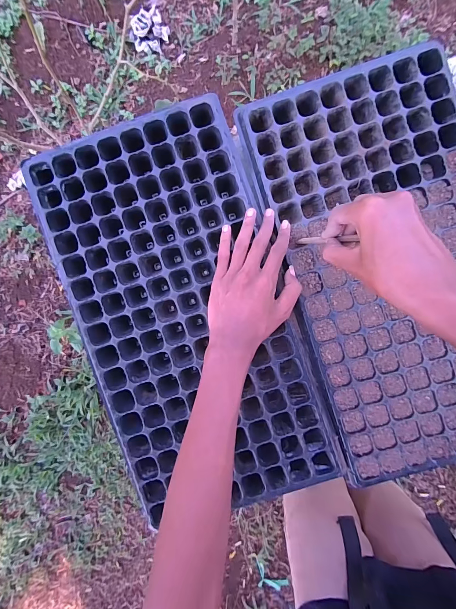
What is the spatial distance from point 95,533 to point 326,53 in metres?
2.075

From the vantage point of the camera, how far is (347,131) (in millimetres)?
375

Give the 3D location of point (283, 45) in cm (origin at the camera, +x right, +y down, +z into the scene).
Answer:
(19.3, -90.4, 98.3)

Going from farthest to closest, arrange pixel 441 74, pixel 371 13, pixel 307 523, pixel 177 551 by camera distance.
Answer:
pixel 371 13
pixel 307 523
pixel 441 74
pixel 177 551

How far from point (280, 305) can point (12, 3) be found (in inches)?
64.81

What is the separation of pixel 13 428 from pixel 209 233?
1.329 metres

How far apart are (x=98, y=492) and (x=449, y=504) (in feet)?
4.368

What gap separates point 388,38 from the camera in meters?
1.016

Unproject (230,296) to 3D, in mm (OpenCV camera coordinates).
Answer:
(2, -10, 352)

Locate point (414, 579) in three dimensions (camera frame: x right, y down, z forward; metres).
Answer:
(0.257, 0.377, 0.440)

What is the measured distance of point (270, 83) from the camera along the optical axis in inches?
38.88

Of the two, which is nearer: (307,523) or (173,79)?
(307,523)

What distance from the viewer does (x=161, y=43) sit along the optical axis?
1.100 metres

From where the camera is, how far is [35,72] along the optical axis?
1104 mm

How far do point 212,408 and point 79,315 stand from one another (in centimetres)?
21.2

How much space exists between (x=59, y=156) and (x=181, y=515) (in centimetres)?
42.7

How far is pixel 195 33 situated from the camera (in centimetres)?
109.1

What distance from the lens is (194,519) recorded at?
0.267 metres

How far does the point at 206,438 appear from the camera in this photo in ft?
0.988

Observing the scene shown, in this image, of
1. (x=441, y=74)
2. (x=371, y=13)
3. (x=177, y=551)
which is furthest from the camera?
(x=371, y=13)

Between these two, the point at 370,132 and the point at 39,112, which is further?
the point at 39,112

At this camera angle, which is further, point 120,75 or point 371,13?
point 120,75

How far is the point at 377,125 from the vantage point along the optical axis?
1.217 feet
